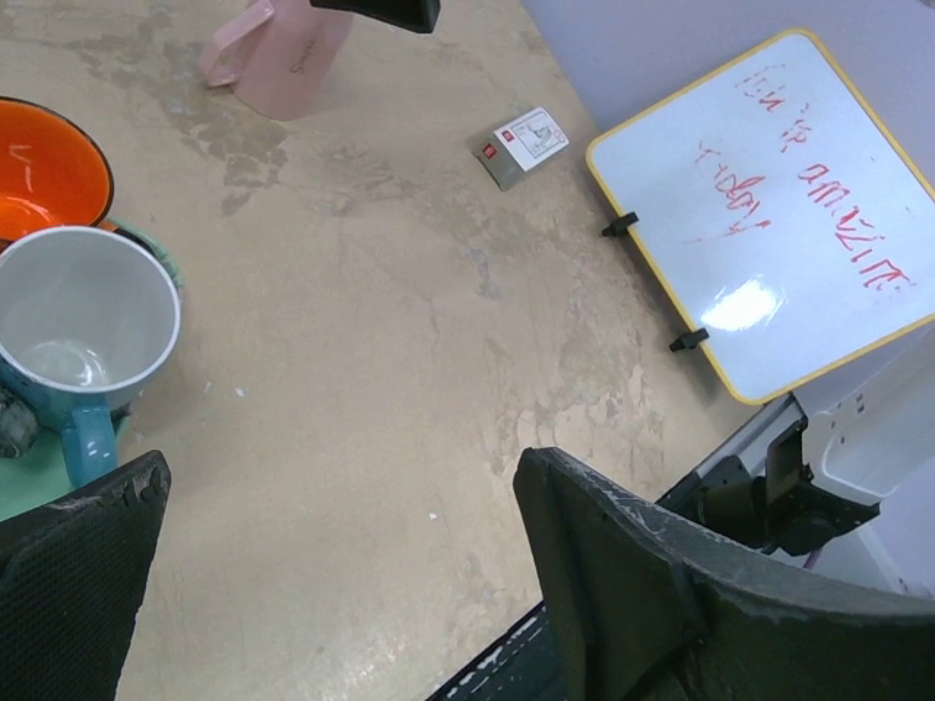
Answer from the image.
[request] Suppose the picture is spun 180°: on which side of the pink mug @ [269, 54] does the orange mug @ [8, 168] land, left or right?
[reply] Right.
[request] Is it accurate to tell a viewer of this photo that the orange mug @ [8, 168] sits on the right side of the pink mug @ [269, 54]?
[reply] No.
